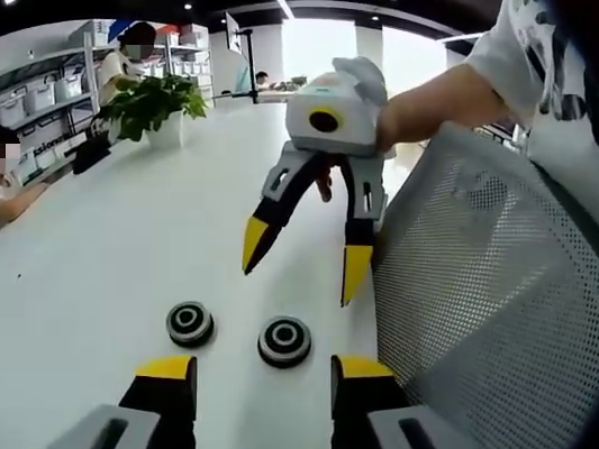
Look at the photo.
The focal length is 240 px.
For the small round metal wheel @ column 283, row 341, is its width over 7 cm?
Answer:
no
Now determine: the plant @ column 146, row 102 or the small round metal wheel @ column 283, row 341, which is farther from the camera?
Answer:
the plant
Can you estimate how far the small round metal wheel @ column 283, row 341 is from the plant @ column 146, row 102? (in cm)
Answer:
77.6 cm
